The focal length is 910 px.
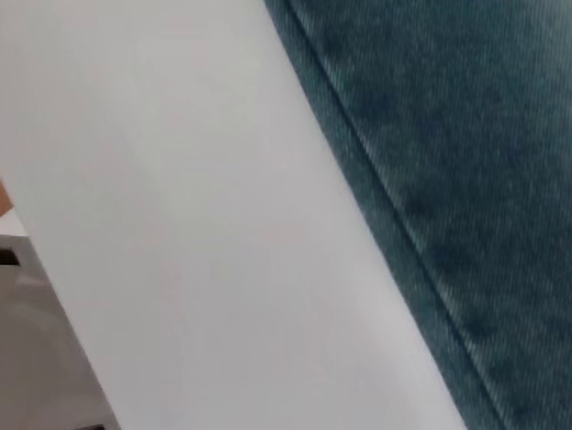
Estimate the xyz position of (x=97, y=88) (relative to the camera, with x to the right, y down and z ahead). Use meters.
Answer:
(-0.055, -0.037, 0.275)

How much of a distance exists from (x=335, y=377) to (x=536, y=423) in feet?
0.176

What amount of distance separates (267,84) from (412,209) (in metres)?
0.055

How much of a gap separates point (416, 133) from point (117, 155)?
9.0 cm

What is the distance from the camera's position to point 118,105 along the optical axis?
0.272 m

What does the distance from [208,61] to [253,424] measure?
10.1 centimetres

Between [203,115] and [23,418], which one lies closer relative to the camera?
[203,115]

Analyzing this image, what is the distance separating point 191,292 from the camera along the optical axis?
0.257 m

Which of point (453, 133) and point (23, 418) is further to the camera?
point (23, 418)

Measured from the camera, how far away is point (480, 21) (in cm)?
22.8

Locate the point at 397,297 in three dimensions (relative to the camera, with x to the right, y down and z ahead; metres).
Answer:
(0.029, 0.021, 0.234)

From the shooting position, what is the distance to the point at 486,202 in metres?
0.224

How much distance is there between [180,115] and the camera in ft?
0.864

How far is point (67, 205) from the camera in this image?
0.276m

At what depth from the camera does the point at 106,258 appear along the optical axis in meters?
0.269

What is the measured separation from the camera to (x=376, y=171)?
0.237 meters

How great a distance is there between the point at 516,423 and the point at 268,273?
7.7 cm

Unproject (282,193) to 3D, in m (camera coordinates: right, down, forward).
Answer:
(-0.001, -0.006, 0.249)

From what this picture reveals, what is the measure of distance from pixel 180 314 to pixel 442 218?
80 mm

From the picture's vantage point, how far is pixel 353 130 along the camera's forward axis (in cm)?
24.0

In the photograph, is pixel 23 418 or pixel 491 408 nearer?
pixel 491 408
